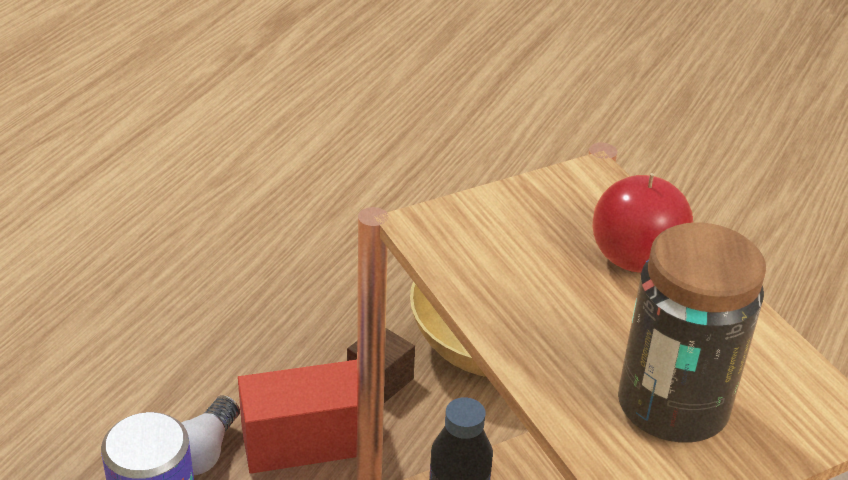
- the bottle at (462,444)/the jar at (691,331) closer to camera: The jar.
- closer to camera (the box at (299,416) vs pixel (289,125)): The box at (299,416).
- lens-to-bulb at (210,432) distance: 1055 mm.
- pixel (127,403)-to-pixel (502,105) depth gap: 415 mm.
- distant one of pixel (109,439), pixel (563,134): Pixel (563,134).
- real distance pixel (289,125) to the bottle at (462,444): 667 mm.
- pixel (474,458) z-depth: 934 mm.
